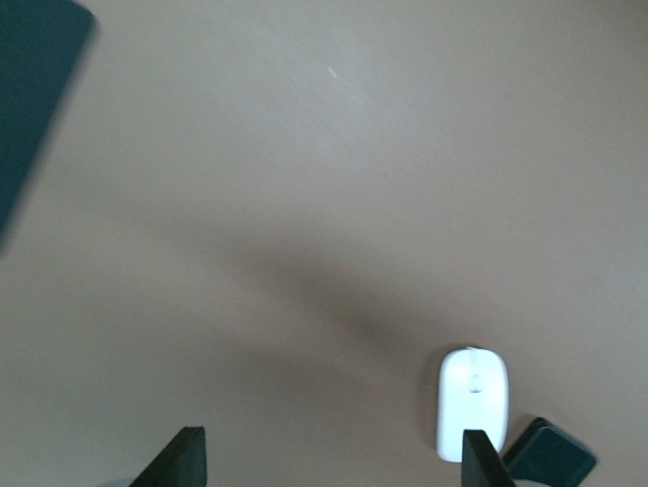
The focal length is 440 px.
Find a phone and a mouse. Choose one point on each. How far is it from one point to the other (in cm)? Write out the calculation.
Phone: at (551, 456), depth ≈ 40.4 cm
Mouse: at (473, 402), depth ≈ 37.7 cm
Offset in the image plane ≈ 9.9 cm
Depth offset = 40.4 − 37.7 = 2.7 cm
Total distance = √(offset in the image plane² + depth offset²) = √(9.9² + 2.7²) = 10.3 cm
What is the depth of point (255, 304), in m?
0.37
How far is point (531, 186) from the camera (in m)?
0.36
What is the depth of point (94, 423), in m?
0.39
